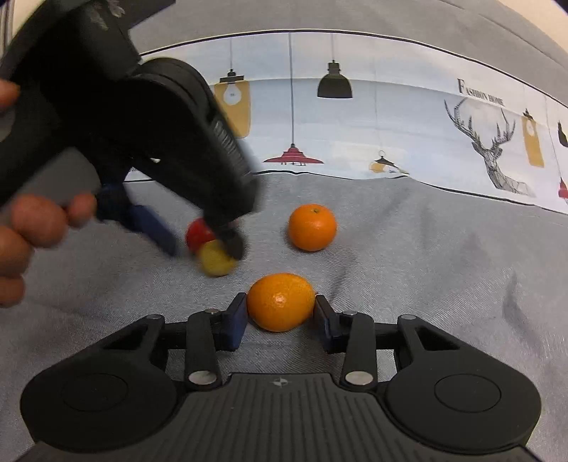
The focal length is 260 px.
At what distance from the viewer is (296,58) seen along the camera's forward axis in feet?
1.15

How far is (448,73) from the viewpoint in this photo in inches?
12.99

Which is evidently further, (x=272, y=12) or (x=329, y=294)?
(x=272, y=12)

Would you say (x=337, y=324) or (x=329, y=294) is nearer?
(x=337, y=324)

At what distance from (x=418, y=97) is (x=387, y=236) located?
0.31 meters

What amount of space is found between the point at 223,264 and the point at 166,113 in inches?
4.70

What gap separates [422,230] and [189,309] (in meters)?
0.19

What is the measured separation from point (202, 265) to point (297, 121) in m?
0.30

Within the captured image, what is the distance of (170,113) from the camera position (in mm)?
70

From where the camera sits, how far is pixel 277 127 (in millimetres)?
391

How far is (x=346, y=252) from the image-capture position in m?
0.19

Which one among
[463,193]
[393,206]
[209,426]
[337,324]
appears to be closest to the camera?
[209,426]

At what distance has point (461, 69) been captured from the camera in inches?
12.79

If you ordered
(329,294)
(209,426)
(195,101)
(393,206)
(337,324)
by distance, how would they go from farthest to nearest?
1. (393,206)
2. (329,294)
3. (337,324)
4. (195,101)
5. (209,426)

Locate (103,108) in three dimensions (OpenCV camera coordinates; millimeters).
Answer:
(-57, -41, 63)

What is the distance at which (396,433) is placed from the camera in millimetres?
38

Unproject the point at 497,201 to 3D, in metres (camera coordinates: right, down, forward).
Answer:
(0.298, -0.052, 0.276)

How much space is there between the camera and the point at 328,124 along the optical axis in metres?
0.38

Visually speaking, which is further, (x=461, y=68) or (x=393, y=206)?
(x=461, y=68)

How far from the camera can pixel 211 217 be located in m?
0.12

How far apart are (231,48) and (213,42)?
0.04 metres

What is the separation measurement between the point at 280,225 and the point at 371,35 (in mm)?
368

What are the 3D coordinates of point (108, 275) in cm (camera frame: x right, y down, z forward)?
(-13.7, 2.9, 17.6)
